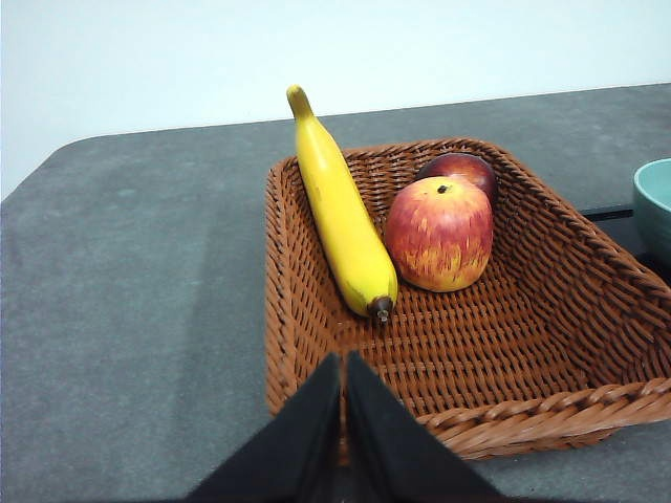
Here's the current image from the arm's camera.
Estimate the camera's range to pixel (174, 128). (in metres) 0.684 metres
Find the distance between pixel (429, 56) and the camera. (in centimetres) 67.8 centimetres
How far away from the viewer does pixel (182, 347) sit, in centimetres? 30.4 centimetres
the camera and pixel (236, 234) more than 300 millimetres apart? yes
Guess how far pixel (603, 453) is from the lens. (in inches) 9.0 inches
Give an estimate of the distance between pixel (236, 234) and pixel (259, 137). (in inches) 10.1 inches
